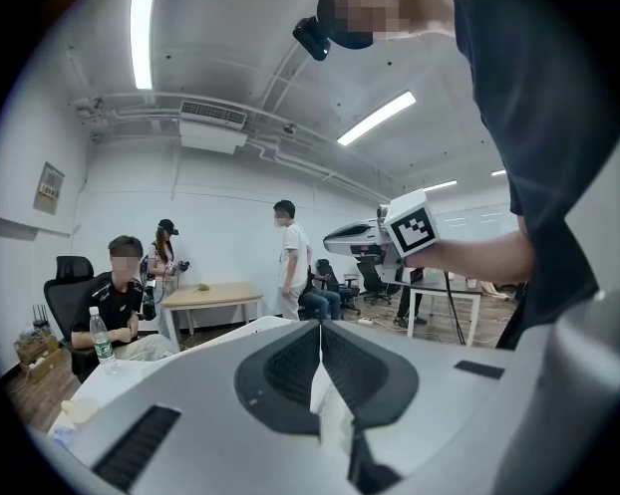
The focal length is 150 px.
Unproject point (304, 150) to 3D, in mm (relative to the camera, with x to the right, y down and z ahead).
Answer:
(-132, -2090, 2931)

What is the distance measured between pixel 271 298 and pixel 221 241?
127.2 cm

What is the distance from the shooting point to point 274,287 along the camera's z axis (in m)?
2.609

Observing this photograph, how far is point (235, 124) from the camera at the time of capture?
158.0 cm

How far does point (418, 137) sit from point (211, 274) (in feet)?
15.901

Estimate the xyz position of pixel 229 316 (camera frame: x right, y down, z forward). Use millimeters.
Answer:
(-1281, 1091, 2128)

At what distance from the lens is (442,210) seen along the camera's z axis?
12.322 feet

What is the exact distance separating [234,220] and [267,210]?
61.1 centimetres

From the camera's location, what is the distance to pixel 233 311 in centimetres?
216.7

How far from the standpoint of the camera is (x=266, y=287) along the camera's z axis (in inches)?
99.74

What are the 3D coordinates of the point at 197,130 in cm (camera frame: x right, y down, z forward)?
(-153.6, -157.8, 147.3)

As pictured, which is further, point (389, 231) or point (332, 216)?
point (332, 216)

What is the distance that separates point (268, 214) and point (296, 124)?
152.4 cm

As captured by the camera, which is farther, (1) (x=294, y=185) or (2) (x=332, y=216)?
(2) (x=332, y=216)

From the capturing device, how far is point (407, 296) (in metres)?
2.151

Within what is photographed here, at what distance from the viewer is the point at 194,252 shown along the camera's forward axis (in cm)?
194.3

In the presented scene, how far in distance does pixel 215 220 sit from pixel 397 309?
11.989 ft

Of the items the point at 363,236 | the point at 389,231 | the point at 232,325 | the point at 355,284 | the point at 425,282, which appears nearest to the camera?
the point at 389,231

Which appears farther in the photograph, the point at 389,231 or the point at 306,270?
the point at 306,270

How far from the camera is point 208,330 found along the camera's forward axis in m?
1.925

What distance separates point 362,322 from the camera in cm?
229.3

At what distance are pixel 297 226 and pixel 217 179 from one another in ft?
5.859

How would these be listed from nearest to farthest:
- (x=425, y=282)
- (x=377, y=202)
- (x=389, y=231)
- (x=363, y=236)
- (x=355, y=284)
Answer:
(x=389, y=231) → (x=363, y=236) → (x=425, y=282) → (x=355, y=284) → (x=377, y=202)
